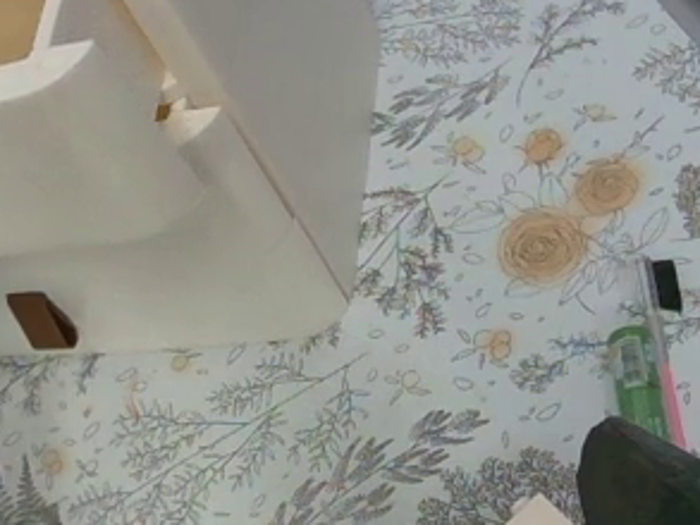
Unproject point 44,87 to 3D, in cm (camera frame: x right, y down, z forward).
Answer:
(-8.3, -4.7, 27.9)

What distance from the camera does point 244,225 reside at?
0.41 metres

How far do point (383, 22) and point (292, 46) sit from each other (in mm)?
156

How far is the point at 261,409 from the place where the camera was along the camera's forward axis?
1.552 ft

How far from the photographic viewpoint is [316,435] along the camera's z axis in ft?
1.50

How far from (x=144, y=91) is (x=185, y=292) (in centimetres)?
14.0

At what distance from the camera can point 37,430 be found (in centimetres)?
50.4

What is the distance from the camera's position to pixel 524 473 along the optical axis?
421 mm

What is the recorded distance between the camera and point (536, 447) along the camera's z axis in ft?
1.40

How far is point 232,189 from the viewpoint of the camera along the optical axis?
388mm

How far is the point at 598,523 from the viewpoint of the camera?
14.2 centimetres

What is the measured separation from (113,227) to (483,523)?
0.19 m

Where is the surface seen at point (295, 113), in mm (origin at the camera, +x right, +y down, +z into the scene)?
(-23, -61, 426)

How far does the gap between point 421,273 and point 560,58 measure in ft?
0.44

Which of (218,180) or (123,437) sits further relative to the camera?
(123,437)

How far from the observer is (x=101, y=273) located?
44.1 centimetres

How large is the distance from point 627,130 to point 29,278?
0.923 feet

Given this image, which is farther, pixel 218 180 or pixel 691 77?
pixel 691 77

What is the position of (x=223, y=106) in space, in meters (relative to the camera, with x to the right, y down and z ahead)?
(-0.045, -0.054, 0.363)

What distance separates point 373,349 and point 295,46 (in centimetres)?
13.9
